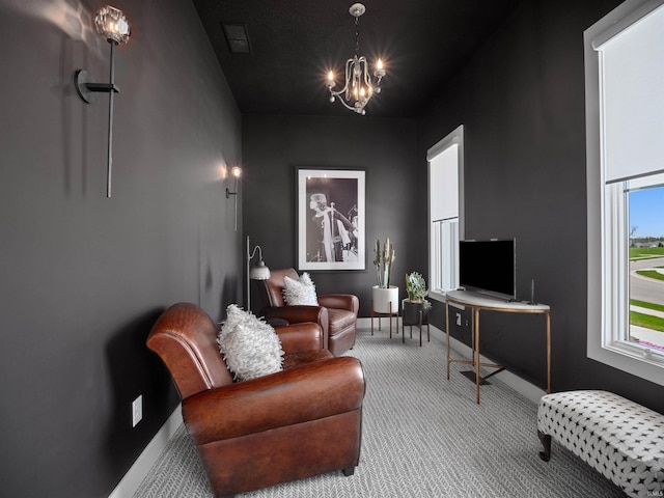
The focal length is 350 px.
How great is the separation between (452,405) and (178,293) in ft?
7.15

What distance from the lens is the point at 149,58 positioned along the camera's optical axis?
198 centimetres

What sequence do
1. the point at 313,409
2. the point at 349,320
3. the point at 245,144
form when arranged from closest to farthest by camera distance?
1. the point at 313,409
2. the point at 349,320
3. the point at 245,144

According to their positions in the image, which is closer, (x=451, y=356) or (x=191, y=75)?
(x=191, y=75)

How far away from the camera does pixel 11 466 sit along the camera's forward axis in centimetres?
102

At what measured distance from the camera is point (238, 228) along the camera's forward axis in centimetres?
464

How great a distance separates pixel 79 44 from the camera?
53.2 inches

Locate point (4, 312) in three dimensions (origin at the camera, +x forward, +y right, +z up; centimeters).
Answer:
(100, -93, -18)

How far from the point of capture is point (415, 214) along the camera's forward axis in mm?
5258

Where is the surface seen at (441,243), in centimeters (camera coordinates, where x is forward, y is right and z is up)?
(457, 143, 7)

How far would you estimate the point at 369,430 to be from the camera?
2314 mm

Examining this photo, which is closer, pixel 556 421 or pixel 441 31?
pixel 556 421

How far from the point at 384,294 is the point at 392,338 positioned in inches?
23.5

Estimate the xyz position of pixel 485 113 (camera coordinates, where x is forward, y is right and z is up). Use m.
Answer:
(3.39, 1.48, 1.31)

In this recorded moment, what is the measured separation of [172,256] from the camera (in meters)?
2.32

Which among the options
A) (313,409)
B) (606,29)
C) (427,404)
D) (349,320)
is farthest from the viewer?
(349,320)

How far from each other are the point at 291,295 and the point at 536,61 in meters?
3.03

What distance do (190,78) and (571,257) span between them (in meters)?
3.04

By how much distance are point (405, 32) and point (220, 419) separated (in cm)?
332

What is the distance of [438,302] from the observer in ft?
14.7

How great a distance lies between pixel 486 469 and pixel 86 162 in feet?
7.92

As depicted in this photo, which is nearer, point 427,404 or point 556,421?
point 556,421

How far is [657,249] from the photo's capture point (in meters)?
1.87
